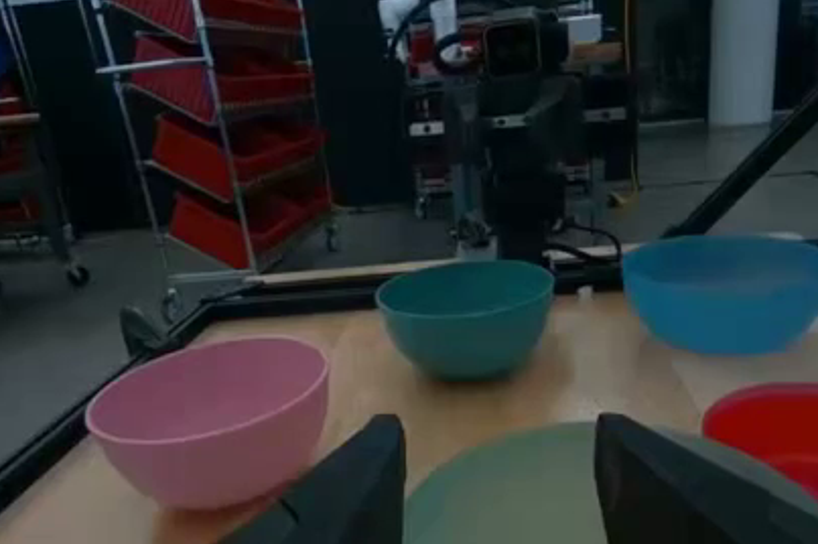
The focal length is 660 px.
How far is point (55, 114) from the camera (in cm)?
427.8
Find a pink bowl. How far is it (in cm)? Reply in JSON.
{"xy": [181, 419], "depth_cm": 46.7}
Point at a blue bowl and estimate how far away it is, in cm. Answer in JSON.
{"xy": [695, 305], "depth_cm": 52.7}
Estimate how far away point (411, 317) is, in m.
0.51
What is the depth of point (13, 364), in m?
2.73
